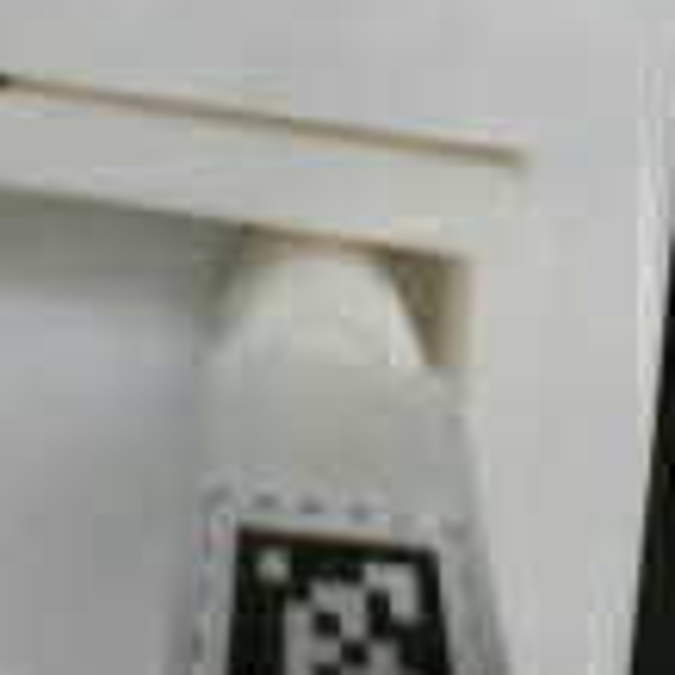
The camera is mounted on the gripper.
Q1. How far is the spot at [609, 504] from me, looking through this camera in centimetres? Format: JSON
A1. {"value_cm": 13.9}

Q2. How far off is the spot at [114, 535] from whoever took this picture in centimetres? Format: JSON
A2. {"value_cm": 16.3}

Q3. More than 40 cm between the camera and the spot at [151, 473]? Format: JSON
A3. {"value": false}

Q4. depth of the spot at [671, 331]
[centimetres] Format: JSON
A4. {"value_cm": 16.8}

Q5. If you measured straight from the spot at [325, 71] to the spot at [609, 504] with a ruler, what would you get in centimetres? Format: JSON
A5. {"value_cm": 5.3}

